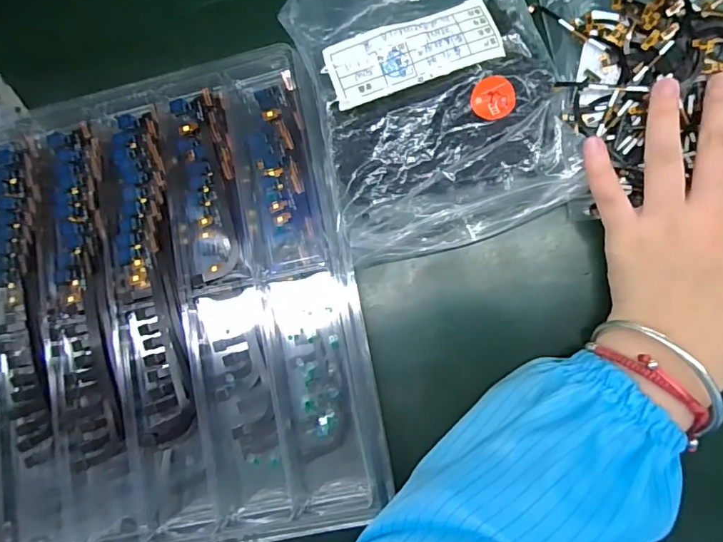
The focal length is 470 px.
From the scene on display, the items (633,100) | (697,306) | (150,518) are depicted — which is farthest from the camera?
(150,518)

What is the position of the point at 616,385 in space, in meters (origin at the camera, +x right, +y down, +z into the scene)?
(0.112, 0.049, 0.202)

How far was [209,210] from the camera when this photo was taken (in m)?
0.28

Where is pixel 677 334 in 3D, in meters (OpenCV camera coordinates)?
(0.141, 0.028, 0.204)

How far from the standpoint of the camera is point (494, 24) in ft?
0.83

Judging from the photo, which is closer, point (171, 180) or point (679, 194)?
point (679, 194)

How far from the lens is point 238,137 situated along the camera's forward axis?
0.28m

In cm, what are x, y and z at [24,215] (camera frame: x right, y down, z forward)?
(-20.6, -3.5, 29.4)

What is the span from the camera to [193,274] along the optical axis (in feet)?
0.90

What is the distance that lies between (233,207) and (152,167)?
56mm

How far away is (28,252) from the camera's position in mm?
290

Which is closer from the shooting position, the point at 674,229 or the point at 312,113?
the point at 674,229

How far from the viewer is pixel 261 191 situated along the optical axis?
0.28 meters

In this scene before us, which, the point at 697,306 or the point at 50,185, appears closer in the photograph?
the point at 697,306

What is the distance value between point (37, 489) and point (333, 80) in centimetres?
29.1

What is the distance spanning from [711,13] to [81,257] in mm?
386

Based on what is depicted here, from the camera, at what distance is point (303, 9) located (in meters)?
0.28

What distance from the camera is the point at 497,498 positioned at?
0.696 feet

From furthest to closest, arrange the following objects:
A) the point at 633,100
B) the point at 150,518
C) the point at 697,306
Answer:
the point at 150,518 > the point at 633,100 > the point at 697,306

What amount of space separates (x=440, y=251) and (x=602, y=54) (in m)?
0.15

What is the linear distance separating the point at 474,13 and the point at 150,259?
0.23m

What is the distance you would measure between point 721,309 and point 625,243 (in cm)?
4.8

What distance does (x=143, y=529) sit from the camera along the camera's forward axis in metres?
0.27
